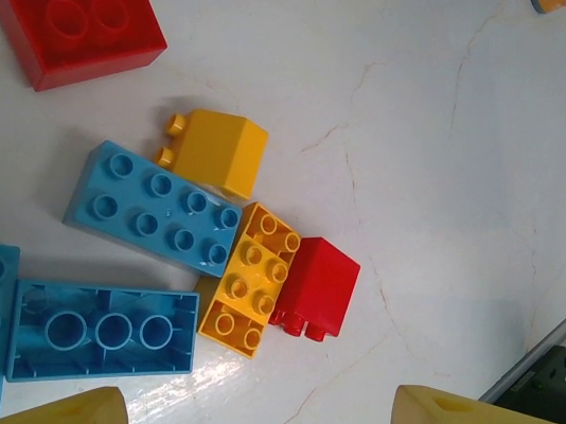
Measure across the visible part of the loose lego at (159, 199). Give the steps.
True span ≈ 3.1 cm
Opposite edges: (142, 248), (169, 172)
Span in the image = √((169 - 142)² + (248 - 172)²) = 81 px
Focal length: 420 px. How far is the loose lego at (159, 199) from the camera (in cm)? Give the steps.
Depth = focal length · true span / span in the image = 420 · 3.1 / 81 = 16.1 cm
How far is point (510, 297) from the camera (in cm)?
37.8
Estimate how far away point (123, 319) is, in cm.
14.8
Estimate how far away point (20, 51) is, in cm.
14.0
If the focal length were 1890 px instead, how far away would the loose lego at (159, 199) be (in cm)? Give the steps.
Depth = focal length · true span / span in the image = 1890 · 3.1 / 81 = 72.3 cm
